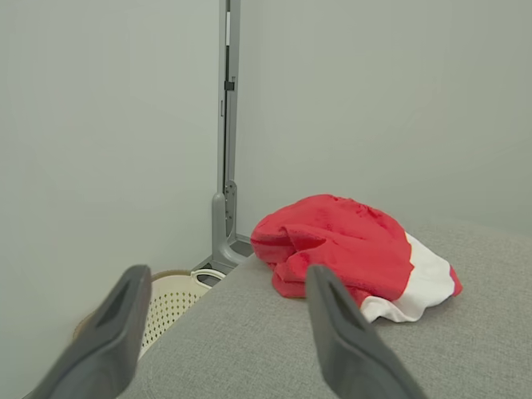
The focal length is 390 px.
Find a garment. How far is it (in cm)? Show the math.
Position in the image: (343, 249)
Opposite edges: (254, 230), (462, 288)
Span in pixels = √((462 - 254)² + (288 - 230)²) = 216 px
Physical span ≈ 20.2 cm
Depth = focal length · physical span / span in pixels = 390 · 20.2 / 216 = 36.5 cm
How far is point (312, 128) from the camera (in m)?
0.893
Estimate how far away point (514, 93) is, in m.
0.666
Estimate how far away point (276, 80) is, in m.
0.893
